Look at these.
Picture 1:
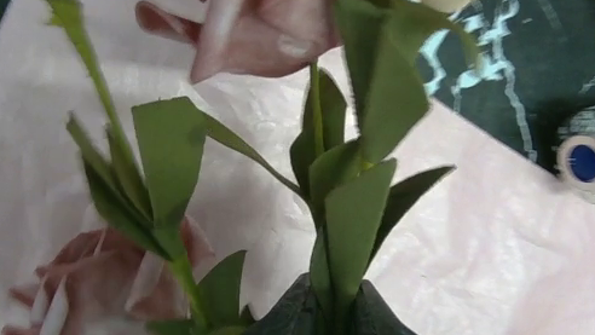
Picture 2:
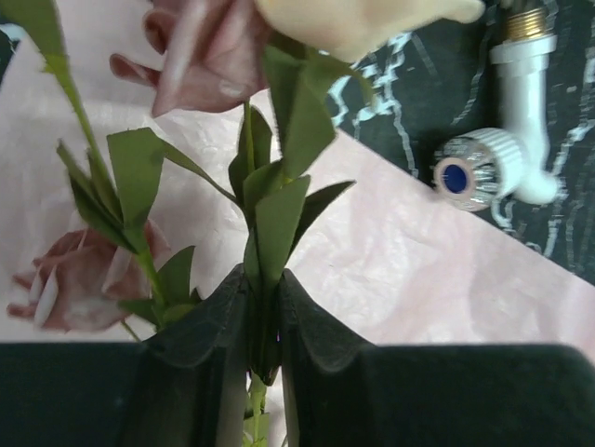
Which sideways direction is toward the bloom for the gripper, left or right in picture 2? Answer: left
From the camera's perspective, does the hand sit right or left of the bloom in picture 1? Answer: right
